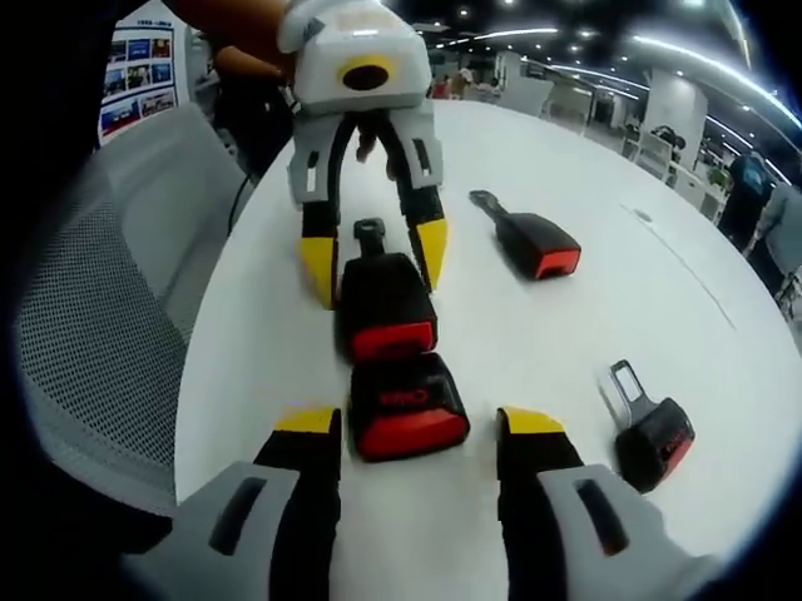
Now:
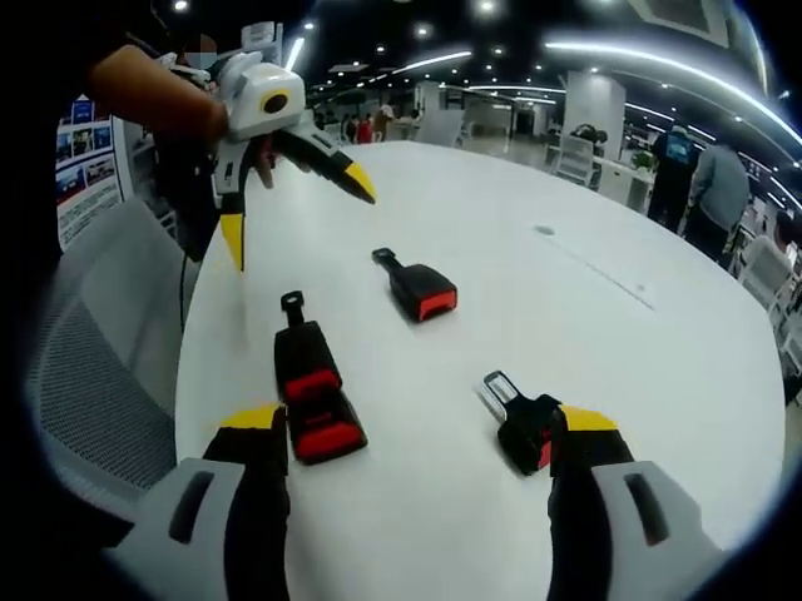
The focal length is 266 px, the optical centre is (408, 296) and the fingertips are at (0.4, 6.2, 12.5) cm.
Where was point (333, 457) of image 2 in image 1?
[416, 455]
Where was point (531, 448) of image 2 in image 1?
[657, 463]
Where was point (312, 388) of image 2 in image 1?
[394, 346]
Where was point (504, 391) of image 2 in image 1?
[630, 386]
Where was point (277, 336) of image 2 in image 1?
[348, 264]
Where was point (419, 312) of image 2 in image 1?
[536, 268]
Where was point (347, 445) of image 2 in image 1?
[443, 441]
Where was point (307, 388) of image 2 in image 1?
[386, 346]
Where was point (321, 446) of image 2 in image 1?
[401, 443]
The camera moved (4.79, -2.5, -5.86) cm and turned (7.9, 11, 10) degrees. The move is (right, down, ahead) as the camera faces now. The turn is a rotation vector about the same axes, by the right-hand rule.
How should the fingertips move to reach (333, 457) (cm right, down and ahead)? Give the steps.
Same point in image 1: (416, 455)
Lens distortion: too large to triangulate
Depth by eye: about 15.8 cm
Right of the camera: about -5.3 cm
Down from the camera: about 11.5 cm
From the fingertips = (right, down, depth) - fingertips = (-5.3, 11.5, 15.8) - (0.4, 6.2, 12.5) = (-5.7, 5.3, 3.3) cm
Would closing now pinch that exact spot? no
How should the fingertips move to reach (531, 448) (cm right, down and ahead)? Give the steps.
Same point in image 1: (657, 463)
Lens distortion: too large to triangulate
Depth by eye: about 14.0 cm
Right of the camera: about 8.1 cm
Down from the camera: about 10.1 cm
From the fingertips = (right, down, depth) - fingertips = (8.1, 10.1, 14.0) - (0.4, 6.2, 12.5) = (7.7, 3.9, 1.5) cm
Would closing now pinch that exact spot? no
